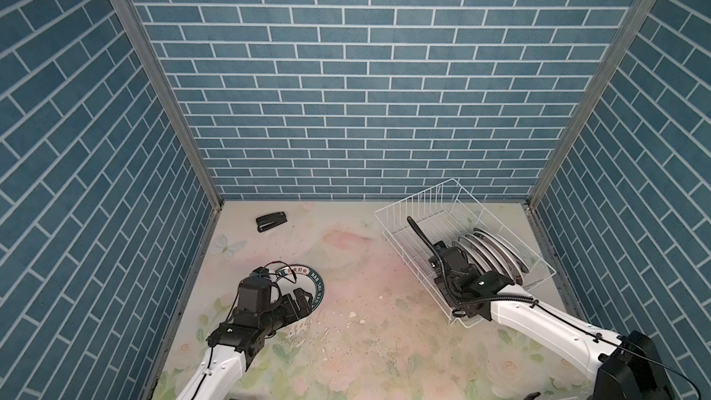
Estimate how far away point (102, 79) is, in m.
0.72
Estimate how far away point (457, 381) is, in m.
0.84
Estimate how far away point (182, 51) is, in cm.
86.0
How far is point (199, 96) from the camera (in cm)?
95.4
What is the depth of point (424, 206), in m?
1.15
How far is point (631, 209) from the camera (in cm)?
82.1
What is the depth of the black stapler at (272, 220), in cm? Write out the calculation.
Actual size ~ 11.0 cm
Edge pixels: (256, 226), (287, 215)
Size in the image = sqrt((287 - 256)**2 + (226 - 215)**2) = 33 px
Focal length ~ 330 px
Distance = focal length * actual size / size in the image = 330 * 11.0 / 33 = 110.0 cm
